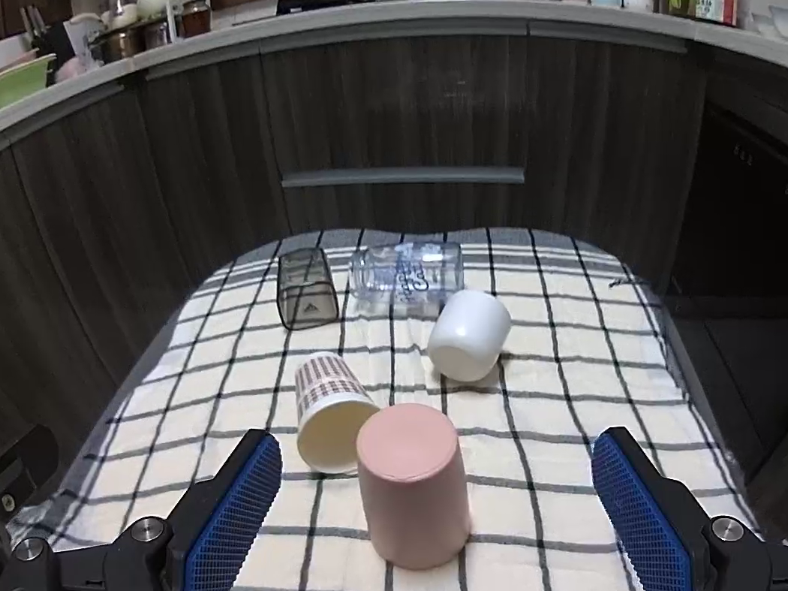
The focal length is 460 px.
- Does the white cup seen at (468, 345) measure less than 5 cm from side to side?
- nope
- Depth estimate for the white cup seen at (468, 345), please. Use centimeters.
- 39.5 cm
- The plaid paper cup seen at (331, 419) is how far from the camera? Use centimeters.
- 32.6 cm
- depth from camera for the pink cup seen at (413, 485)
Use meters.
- 0.232 m
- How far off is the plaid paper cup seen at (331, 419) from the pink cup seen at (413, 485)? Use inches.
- 4.5 in
